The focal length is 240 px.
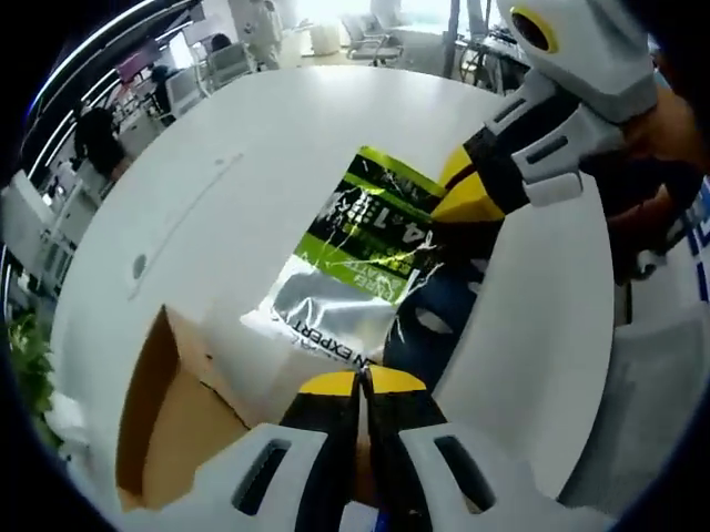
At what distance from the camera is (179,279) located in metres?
0.210

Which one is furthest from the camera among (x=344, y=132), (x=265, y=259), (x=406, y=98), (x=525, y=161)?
(x=406, y=98)

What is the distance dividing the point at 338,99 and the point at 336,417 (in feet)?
1.547

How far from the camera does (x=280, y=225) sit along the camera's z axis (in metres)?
0.230

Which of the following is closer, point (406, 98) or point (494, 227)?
point (494, 227)

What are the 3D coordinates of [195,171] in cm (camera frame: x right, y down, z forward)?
(-29.1, -16.2, 30.6)

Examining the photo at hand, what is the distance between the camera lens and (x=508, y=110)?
99 millimetres

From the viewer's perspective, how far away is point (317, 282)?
0.484ft

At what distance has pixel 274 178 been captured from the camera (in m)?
0.265

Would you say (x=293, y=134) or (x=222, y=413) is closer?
(x=222, y=413)

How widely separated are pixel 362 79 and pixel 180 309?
560 mm

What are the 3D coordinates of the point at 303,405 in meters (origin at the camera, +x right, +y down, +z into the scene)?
(-0.021, 0.050, 0.070)

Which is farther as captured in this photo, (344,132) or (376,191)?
(344,132)

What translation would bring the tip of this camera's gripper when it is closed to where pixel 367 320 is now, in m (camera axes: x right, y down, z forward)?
(0.005, -0.016, 0.017)

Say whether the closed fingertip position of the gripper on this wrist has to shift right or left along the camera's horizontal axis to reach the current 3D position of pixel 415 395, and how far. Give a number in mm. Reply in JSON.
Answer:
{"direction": "right", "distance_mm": 22}

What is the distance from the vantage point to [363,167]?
0.507ft

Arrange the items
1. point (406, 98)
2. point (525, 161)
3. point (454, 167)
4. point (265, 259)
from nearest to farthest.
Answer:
point (525, 161) < point (454, 167) < point (265, 259) < point (406, 98)

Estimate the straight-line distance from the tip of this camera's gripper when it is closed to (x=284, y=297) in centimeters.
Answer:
6.2

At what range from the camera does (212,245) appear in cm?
22.7

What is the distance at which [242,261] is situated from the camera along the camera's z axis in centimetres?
21.4

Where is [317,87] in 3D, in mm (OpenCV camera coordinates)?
(-103, -401, 411)

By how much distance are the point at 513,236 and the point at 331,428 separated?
0.232 m

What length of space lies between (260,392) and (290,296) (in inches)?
3.59

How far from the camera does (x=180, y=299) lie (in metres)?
0.199

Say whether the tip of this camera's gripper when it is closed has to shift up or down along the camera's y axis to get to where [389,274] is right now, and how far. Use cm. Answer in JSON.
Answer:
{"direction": "up", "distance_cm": 4.4}

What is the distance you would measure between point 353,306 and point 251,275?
11.9 centimetres

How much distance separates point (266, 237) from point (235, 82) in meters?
0.854
